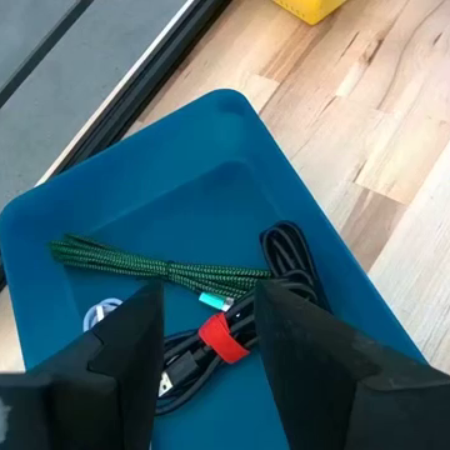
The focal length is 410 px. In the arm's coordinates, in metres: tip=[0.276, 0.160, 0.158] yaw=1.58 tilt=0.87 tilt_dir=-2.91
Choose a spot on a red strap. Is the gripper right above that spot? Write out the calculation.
Red strap: at (214, 331)
Going straight down, the gripper lands at: (262, 380)
Gap right in the picture ≈ -0.023 m
Gap up in the picture ≈ 0.023 m
Picture right, in the arm's axes = (cos(yaw), sin(yaw)) = (cos(1.58), sin(1.58)) = (-0.009, 1.000)
Picture up, in the arm's axes = (-sin(yaw), cos(yaw)) = (-1.000, -0.009)
Move = gap right × picture right + gap up × picture up = -0.023 × (-0.009, 1.000) + 0.023 × (-1.000, -0.009) = (-0.023, -0.023) m
New position = tip + move = (0.276, 0.160) + (-0.023, -0.023) = (0.253, 0.137) m
Distance to move = √((-0.023)² + (-0.023)²) = 0.033 m
Lined up (within 0.02 m)? 0.033 ≥ 0.02, so no
